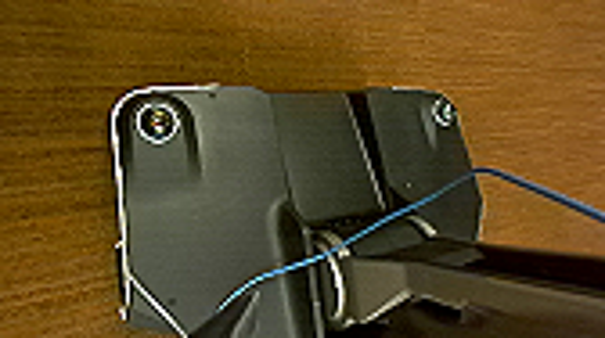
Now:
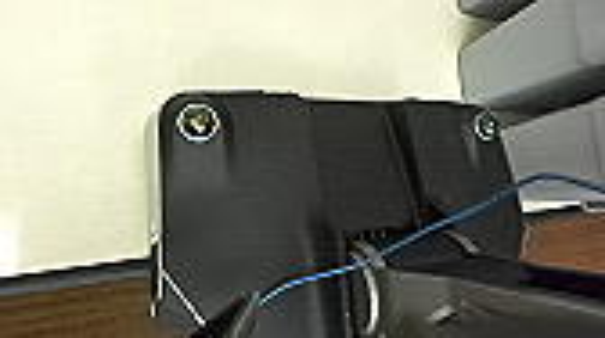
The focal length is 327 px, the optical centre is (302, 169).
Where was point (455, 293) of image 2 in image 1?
[412, 277]
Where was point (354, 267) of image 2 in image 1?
[321, 257]
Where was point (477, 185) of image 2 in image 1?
[436, 169]
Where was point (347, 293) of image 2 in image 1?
[315, 282]
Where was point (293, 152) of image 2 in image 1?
[257, 148]
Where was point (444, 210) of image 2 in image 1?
[407, 196]
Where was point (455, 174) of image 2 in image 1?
[416, 160]
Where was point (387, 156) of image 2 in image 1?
[351, 146]
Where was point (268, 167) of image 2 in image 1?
[232, 164]
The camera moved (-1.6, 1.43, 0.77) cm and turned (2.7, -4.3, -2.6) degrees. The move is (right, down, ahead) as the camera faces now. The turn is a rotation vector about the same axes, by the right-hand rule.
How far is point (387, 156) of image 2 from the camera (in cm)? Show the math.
In image 1: (351, 146)
Lens distortion: small
Without the rotation = (351, 146) rotated by (-2.7, 4.3, 2.6) degrees = (377, 164)
Disparity in x = 377 - 387 = -10 px
Pixels from centre = 377 - 302 = 75 px
Depth = (focal length * move right - pixels from centre * move ahead) / disparity = (327 * (-1.6) - 75 * 0.77) / (-10) = (-523.2 - 57.75) / (-10) = -580.95 / (-10) = 58.1 cm
